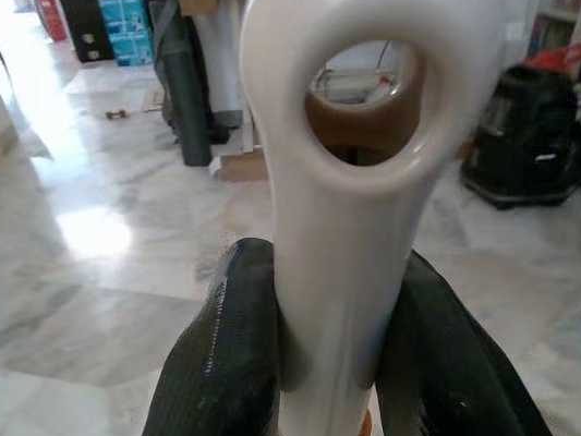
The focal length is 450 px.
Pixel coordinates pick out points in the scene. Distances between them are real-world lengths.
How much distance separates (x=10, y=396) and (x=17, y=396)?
1.7cm

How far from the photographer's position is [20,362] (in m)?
1.03

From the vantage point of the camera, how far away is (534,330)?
1022 millimetres

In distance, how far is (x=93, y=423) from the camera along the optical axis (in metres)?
0.90

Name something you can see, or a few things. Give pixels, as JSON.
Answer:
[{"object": "broom handle", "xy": [342, 188]}]

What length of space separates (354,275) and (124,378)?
105.1 centimetres

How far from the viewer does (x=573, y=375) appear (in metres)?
0.92

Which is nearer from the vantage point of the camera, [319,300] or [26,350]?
[319,300]

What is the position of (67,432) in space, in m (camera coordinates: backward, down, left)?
(-0.888, 0.433, 0.451)

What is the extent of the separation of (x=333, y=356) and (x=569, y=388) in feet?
3.47

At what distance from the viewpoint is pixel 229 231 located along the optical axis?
4.686 ft

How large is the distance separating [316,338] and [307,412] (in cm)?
2.2

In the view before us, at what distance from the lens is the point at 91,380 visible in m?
0.98

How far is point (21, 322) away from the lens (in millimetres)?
1147

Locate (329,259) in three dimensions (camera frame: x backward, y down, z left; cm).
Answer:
(-6.3, 0.6, -0.6)

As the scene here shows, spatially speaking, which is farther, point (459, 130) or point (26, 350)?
point (26, 350)

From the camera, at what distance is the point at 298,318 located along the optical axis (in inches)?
2.83
